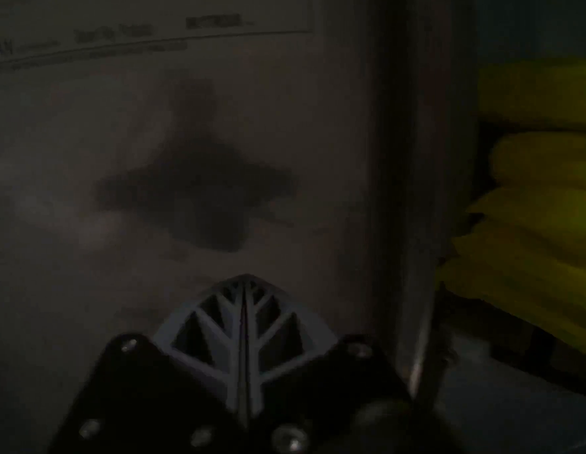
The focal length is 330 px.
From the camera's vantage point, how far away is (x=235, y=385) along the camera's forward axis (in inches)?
2.82

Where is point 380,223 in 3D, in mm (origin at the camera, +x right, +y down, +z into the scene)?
(46, -2, 172)

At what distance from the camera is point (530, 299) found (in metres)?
0.133

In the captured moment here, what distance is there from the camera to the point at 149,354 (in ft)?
0.240

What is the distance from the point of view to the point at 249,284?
0.115 m

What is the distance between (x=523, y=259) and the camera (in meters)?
0.126

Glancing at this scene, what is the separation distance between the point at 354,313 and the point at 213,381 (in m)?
0.132

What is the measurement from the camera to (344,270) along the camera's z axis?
181mm

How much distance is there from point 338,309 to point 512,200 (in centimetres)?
10.4

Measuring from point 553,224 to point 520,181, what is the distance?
0.072 ft

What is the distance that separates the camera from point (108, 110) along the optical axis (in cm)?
11.5

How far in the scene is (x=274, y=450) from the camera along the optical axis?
5.3 centimetres

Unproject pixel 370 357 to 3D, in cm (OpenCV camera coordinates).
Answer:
(1.8, 3.0, 7.8)

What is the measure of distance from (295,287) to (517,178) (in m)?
0.112

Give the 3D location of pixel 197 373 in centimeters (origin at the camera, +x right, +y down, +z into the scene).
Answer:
(-2.2, 3.5, 7.4)

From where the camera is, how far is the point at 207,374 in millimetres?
73
